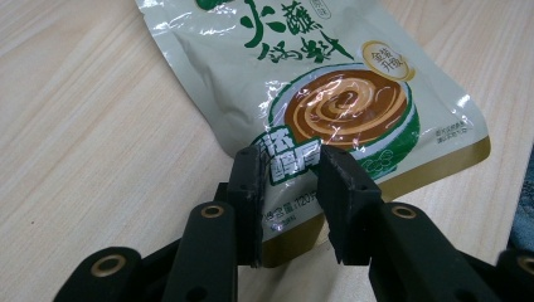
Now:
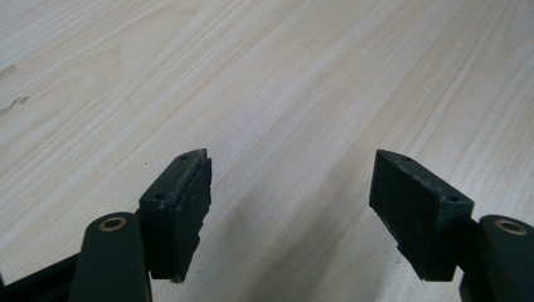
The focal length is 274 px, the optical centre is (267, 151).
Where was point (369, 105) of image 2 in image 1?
hidden
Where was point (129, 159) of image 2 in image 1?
[10, 219]
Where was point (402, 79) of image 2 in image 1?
hidden
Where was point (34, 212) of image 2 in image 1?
out of view
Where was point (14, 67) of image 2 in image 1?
out of view
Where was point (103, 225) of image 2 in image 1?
on the gripper
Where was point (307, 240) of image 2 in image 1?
hidden
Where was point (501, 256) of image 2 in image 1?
on the gripper
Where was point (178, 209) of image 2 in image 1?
on the gripper
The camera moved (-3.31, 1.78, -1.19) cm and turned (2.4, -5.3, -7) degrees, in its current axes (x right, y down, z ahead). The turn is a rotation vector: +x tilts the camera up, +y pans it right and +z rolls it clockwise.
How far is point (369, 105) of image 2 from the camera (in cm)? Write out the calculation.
Match in image 1: hidden, so can't triangulate
Depth: about 14.9 cm
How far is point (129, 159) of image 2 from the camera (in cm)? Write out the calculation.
Match in image 1: (10, 219)
Lens distortion: small
Without the rotation = (10, 219) rotated by (-2.4, 5.3, 7) degrees = (46, 197)
Disparity in x = 46 - 129 = -83 px
Pixels from centre = 46 - 267 = -221 px
Depth = (focal length * move right - pixels from centre * move ahead) / disparity = (274 * (-3.31) - (-221) * (-1.19)) / (-83) = (-906.94 - 262.99) / (-83) = -1169.93 / (-83) = 14.1 cm
